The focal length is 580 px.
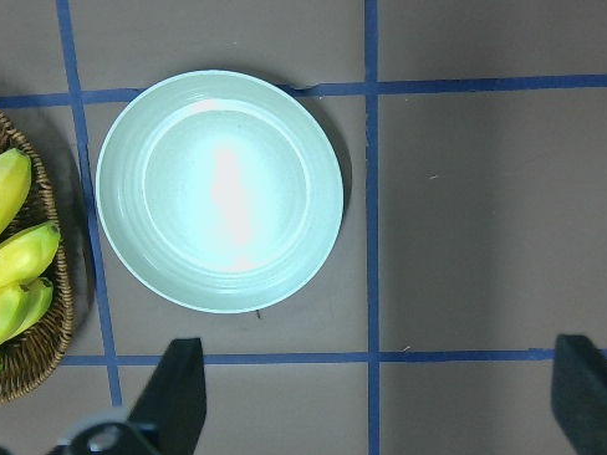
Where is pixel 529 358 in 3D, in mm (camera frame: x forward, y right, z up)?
(509, 200, -116)

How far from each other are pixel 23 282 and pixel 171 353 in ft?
1.22

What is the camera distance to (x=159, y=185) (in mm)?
482

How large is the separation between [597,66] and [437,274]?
20.8 centimetres

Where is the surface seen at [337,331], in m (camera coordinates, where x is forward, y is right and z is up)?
(0.515, 0.030, -0.091)

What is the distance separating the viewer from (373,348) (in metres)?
0.52

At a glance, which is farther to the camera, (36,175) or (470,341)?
(470,341)

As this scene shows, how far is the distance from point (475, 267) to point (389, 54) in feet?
0.63

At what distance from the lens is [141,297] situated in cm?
52.0

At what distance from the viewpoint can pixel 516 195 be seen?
1.535ft

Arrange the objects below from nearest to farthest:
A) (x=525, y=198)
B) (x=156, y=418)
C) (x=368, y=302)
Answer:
(x=156, y=418)
(x=525, y=198)
(x=368, y=302)

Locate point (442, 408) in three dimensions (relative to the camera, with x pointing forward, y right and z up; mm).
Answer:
(529, 126, -165)

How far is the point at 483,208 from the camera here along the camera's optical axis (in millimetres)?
473

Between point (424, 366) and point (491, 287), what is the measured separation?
93 millimetres

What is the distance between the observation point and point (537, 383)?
516mm

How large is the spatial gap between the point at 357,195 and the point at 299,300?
0.348 feet

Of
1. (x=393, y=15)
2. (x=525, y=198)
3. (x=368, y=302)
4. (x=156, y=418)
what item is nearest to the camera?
(x=156, y=418)

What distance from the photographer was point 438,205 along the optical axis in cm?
47.5

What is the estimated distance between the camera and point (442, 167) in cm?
46.6

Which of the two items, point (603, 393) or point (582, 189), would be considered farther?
point (582, 189)

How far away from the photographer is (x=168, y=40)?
0.45 meters

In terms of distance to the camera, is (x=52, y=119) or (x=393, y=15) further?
(x=52, y=119)

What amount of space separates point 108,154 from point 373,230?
220 mm
